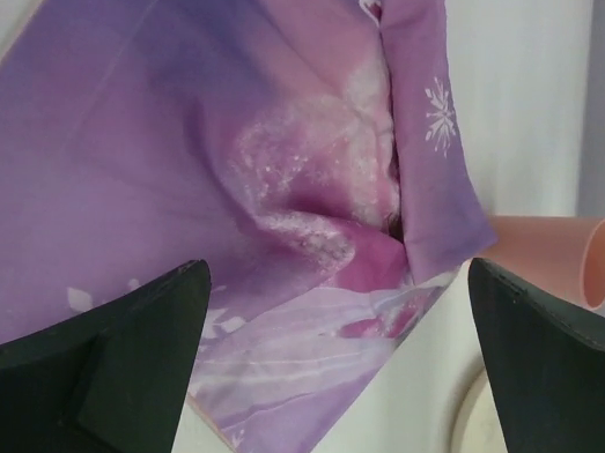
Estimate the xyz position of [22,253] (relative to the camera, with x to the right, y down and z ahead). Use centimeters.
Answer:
(-14.6, 1.4, 24.6)

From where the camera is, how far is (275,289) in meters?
0.29

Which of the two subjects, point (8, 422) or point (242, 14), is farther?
point (242, 14)

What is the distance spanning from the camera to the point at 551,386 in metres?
0.09

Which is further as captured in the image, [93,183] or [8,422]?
[93,183]

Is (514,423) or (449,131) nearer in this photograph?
(514,423)

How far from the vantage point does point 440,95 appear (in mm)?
373

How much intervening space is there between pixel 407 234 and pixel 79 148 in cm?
25.2

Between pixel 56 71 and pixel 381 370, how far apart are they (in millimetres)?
348

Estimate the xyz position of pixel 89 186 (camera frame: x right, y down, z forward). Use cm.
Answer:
(-11.8, -2.2, 25.8)

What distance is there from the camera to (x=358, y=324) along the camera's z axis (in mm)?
398

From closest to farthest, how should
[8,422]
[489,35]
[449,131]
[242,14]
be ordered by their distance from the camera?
[8,422], [242,14], [449,131], [489,35]

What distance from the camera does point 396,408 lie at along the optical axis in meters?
0.45

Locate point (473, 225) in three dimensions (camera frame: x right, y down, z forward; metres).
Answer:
(0.164, 0.000, 0.422)

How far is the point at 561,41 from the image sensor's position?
52.8 cm

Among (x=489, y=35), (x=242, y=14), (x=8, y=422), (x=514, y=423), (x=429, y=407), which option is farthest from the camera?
(x=429, y=407)

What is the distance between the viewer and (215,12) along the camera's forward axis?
281 mm

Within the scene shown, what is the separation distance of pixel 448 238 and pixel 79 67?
312mm

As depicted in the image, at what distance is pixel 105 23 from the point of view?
0.25 meters

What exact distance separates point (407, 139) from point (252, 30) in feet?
0.48

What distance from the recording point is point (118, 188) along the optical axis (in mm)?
266

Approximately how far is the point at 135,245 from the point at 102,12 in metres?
0.13

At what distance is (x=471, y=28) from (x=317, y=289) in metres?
0.30
